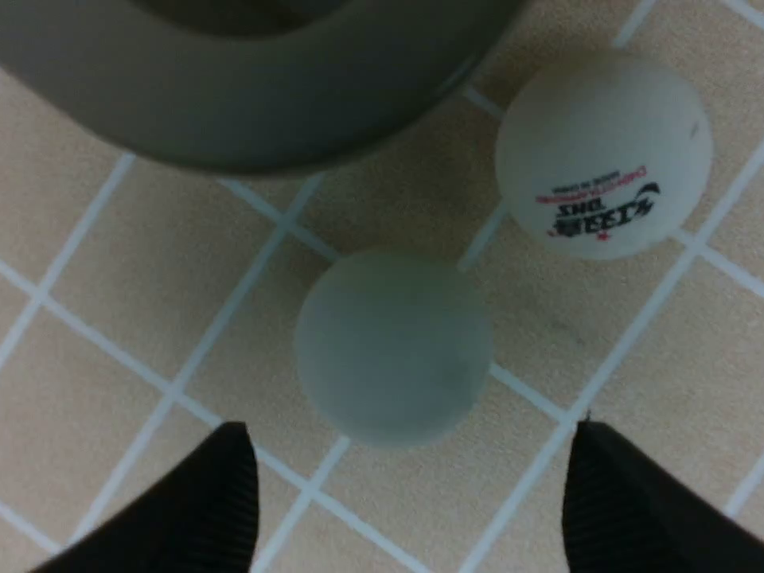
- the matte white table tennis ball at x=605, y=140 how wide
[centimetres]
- Just about 3.8 centimetres.
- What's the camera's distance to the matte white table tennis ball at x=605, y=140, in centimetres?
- Its depth is about 12.3 centimetres.
